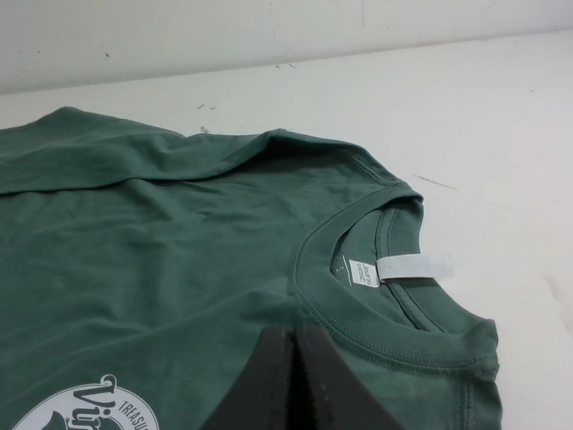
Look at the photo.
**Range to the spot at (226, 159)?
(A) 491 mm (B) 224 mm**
A

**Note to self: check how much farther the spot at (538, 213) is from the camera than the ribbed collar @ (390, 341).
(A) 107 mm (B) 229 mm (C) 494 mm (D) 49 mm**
A

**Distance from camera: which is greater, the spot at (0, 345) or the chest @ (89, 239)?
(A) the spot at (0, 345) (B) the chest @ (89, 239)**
B

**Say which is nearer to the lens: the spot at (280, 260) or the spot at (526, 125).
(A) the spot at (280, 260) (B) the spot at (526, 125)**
A

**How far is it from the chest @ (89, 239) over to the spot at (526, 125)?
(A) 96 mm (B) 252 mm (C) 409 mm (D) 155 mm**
C

